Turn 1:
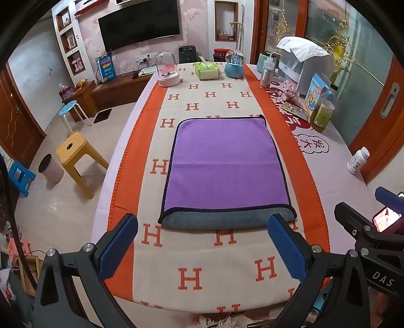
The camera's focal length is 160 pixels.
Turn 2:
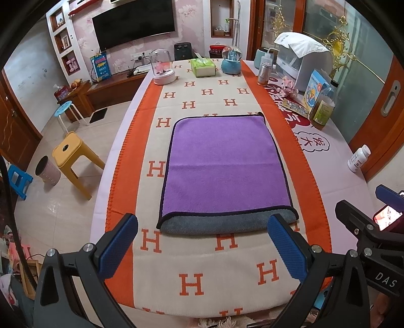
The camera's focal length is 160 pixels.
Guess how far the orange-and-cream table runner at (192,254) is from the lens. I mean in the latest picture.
Approximately 10.4 inches
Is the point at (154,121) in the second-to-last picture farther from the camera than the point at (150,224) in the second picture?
Yes
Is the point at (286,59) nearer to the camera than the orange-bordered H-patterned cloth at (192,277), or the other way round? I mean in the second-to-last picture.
The orange-bordered H-patterned cloth at (192,277)
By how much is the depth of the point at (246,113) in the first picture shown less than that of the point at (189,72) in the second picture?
6.8 inches
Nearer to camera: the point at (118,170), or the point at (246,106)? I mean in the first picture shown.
The point at (118,170)
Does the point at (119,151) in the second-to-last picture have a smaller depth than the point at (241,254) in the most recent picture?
No
